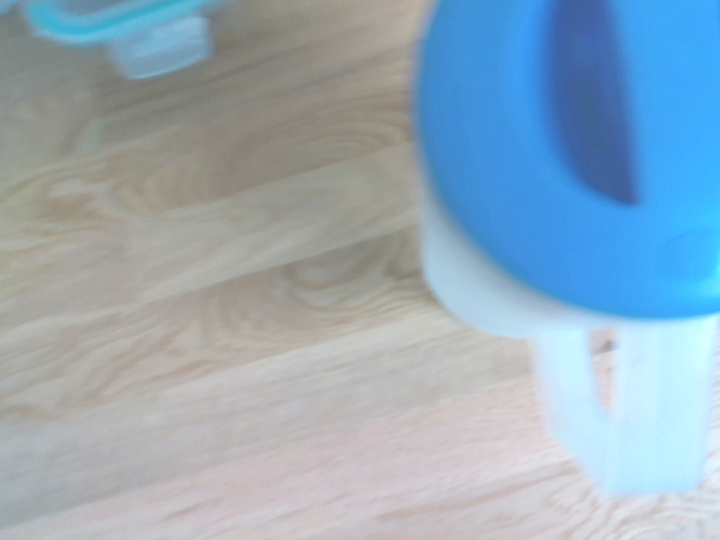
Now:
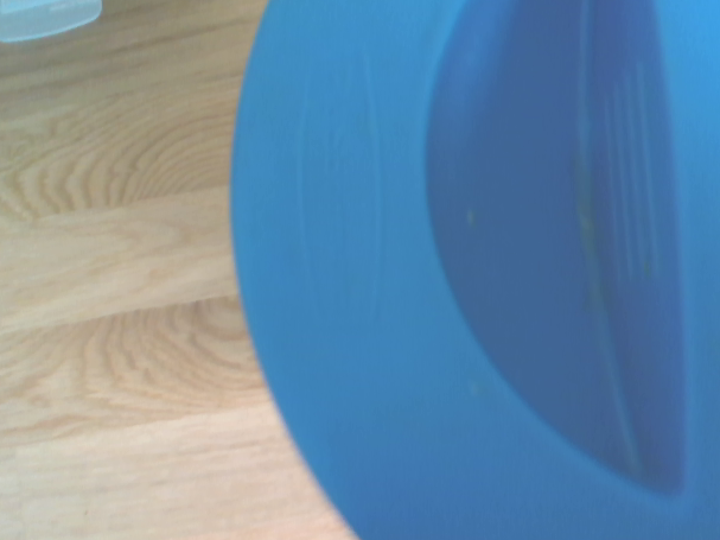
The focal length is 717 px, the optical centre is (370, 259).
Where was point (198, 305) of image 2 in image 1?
[290, 266]
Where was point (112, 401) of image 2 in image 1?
[232, 346]
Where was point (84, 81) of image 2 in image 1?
[185, 105]
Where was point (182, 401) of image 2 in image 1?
[286, 340]
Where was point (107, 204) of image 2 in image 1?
[213, 197]
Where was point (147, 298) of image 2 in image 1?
[251, 265]
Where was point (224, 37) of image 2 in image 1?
[289, 61]
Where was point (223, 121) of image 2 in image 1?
[295, 125]
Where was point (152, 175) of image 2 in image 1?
[244, 171]
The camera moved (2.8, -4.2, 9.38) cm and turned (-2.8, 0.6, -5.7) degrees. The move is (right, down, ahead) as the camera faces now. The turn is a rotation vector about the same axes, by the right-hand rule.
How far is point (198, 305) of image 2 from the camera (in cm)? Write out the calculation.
Same point in image 1: (290, 266)
Lens distortion: small
Corrected for the turn = (290, 266) rotated by (2.8, -0.6, 5.7) degrees = (284, 223)
Shift in x = 284 − 198 = 86 px
Pixels from centre = 284 − 370 = -86 px
Depth = (focal length × move right − pixels from centre × move ahead) / shift = (717 × 2.8 − (-86) × 9.38) / 86 = (2007.6 − (-806.68)) / 86 = 2814.28 / 86 = 32.7 cm
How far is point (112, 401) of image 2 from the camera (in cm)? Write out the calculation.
Same point in image 1: (232, 346)
Lens distortion: small
Corrected for the turn = (232, 346) rotated by (2.8, -0.6, 5.7) degrees = (219, 296)
Shift in x = 219 − 112 = 107 px
Pixels from centre = 219 − 370 = -151 px
Depth = (focal length × move right − pixels from centre × move ahead) / shift = (717 × 2.8 − (-151) × 9.38) / 107 = (2007.6 − (-1416.38)) / 107 = 3423.98 / 107 = 32.0 cm
